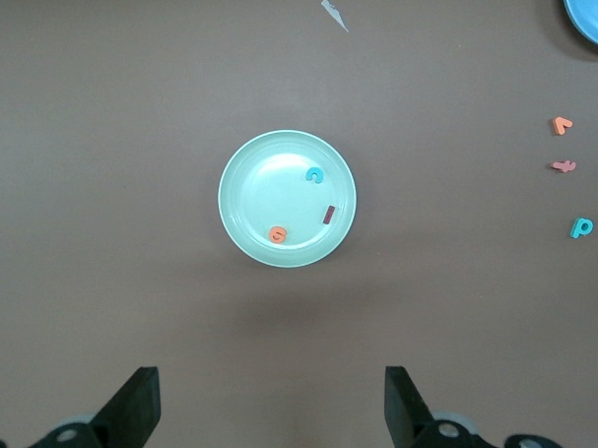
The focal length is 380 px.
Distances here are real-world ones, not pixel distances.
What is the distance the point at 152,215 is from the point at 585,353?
719 mm

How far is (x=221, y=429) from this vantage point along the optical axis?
2.051 feet

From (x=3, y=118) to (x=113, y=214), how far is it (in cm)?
20.7

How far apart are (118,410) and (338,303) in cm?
49.8

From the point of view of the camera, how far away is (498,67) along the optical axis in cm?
54.6

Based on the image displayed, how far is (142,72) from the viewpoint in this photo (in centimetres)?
54.6

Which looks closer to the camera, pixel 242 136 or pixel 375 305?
pixel 242 136

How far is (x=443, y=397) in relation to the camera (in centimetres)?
61.6

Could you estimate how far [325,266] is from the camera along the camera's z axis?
0.586 metres

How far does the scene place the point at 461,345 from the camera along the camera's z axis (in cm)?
60.4

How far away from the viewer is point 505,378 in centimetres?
61.2

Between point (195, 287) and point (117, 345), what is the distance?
6.39 inches

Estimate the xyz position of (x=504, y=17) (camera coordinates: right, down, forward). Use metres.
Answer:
(0.288, -0.290, 0.536)

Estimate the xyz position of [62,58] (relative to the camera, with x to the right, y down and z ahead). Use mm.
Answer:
(-338, -236, 543)

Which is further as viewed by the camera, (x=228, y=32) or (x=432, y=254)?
(x=432, y=254)

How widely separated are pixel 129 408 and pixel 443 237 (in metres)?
0.537

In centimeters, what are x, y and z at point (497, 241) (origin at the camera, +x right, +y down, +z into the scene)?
(30.3, 2.7, 58.1)

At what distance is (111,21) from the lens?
1.759ft

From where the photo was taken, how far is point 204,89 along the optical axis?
1.802ft

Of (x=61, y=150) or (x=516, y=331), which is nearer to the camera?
(x=61, y=150)

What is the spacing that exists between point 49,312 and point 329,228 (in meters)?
0.461
